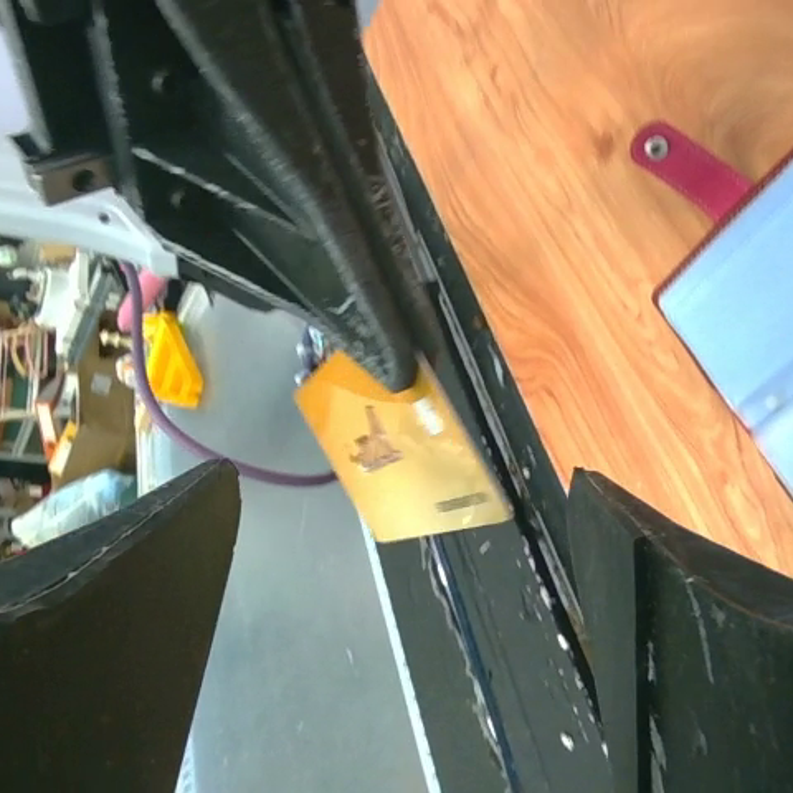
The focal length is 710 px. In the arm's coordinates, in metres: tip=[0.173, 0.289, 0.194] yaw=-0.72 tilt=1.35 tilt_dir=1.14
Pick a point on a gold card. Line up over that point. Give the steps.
Gold card: at (418, 483)
Going straight down, the gripper lands at: (485, 492)
Gap right in the image ~ -0.015 m
Gap up in the image ~ 0.004 m
Image right, in the arm's axes = (cos(yaw), sin(yaw)) = (cos(-0.72), sin(-0.72)) = (0.752, -0.659)
Image up, in the arm's axes = (-sin(yaw), cos(yaw)) = (0.659, 0.752)
Move = gap right * image right + gap up * image up = -0.015 * (0.752, -0.659) + 0.004 * (0.659, 0.752) = (-0.009, 0.013) m
Target = tip + move = (0.173, 0.289) + (-0.009, 0.013) = (0.164, 0.302) m
Distance to move = sqrt((-0.009)**2 + 0.013**2) = 0.016 m
Lined up before moving (within 0.02 m)? 0.016 < 0.02, so yes
